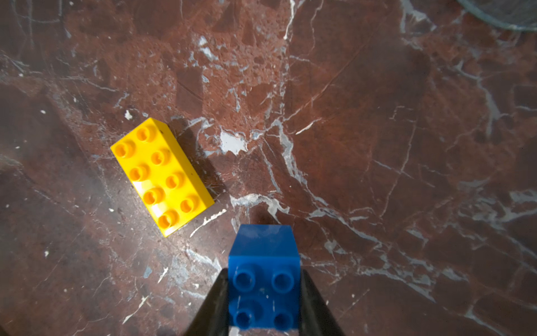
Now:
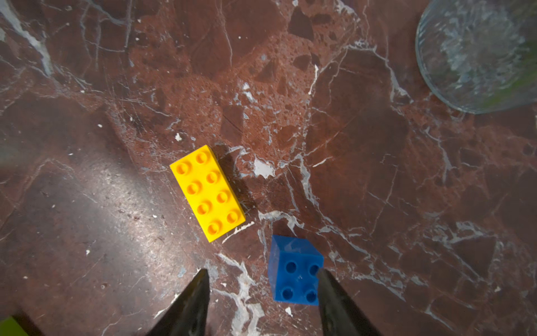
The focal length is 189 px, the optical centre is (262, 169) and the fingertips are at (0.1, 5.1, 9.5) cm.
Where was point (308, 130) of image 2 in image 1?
[286, 87]
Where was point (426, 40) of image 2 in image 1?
out of view
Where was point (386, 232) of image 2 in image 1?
[403, 212]
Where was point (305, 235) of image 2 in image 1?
[291, 222]
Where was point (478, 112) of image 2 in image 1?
out of view
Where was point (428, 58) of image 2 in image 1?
out of view
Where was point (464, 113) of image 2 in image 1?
[518, 33]
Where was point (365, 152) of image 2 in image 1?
[368, 107]
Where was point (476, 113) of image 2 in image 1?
out of view
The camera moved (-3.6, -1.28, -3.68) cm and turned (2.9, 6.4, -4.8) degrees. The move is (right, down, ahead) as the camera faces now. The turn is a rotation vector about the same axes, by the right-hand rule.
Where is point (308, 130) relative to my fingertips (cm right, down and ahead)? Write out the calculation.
Match in image 1: (286, 87)
Lens distortion: small
Corrected for the turn = (286, 87) rotated by (-2.9, -6.4, 4.8) degrees = (271, 100)
Disparity in x = 271 − 308 = -37 px
Pixels from centre = 271 − 262 = 9 px
Depth = (focal length × move right − pixels from centre × move ahead) ÷ disparity = (189 × (-3.6) − 9 × (-3.68)) ÷ (-37) = (-680.4 − (-33.12)) ÷ (-37) = -647.28 ÷ (-37) = 17.5 cm
Right of the camera ≈ 4.2 cm
Down from the camera ≈ -3.3 cm
From the fingertips = (right, down, depth) − fingertips = (4.2, -3.3, 17.5) − (0.1, 5.1, 9.5) = (4.1, -8.4, 8.0) cm
Would closing now pinch that exact spot? no
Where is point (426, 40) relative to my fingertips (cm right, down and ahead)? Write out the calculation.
Match in image 1: out of view, so can't triangulate
Estimated depth ≈ 17.6 cm
Right of the camera ≈ 15.3 cm
Down from the camera ≈ -11.2 cm
From the fingertips = (right, down, depth) − fingertips = (15.3, -11.2, 17.6) − (0.1, 5.1, 9.5) = (15.2, -16.3, 8.1) cm
Would closing now pinch that exact spot? no
